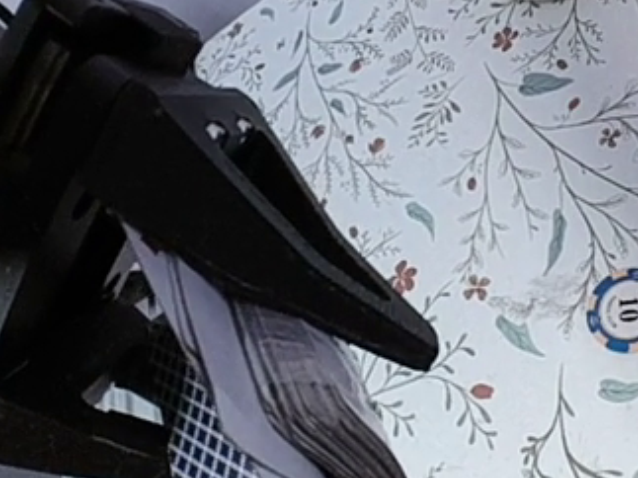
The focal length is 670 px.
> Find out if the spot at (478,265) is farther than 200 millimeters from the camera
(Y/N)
Y.
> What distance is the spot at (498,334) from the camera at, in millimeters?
313 millimeters.
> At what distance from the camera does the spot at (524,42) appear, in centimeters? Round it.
38 centimeters.
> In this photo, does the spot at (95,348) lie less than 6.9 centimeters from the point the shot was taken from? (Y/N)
N.
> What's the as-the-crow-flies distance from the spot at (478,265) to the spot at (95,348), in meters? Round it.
0.23 meters.
